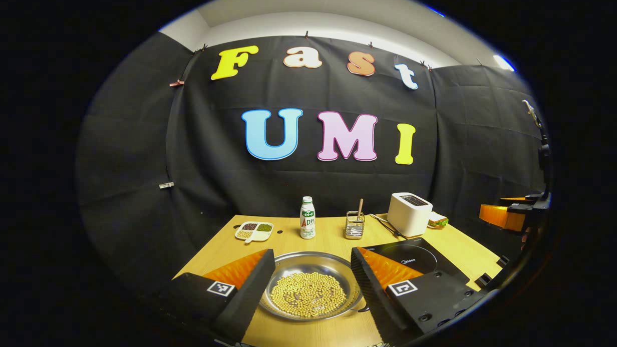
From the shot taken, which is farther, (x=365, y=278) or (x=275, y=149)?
(x=275, y=149)

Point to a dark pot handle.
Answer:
(363,310)

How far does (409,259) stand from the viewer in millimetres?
351

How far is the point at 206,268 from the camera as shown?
363mm

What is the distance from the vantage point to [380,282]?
78 mm

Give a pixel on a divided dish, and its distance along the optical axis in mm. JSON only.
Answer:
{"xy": [254, 231], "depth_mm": 643}

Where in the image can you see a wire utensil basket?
(354, 226)

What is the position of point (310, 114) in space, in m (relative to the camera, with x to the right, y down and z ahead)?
(0.009, -0.372, 0.842)

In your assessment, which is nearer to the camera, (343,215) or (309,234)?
(309,234)

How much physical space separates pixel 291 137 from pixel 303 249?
2.070 ft

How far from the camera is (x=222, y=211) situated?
32.82 inches

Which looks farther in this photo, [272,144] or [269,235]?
[272,144]

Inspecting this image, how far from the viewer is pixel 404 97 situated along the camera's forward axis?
83.1 centimetres

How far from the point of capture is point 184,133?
0.741 metres

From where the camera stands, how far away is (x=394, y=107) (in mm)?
847

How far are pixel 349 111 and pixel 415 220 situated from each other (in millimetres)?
735

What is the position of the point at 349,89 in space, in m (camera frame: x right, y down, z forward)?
(0.244, -0.583, 0.829)

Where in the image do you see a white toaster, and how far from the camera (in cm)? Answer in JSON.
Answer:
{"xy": [409, 221], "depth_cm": 53.9}

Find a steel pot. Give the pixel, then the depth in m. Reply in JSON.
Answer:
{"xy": [342, 274], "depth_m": 0.360}

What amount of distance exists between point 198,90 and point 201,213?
2.947ft

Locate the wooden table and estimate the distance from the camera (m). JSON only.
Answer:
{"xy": [292, 234], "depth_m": 0.668}

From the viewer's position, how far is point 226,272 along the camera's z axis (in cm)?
9.1

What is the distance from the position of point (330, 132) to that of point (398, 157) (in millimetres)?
475
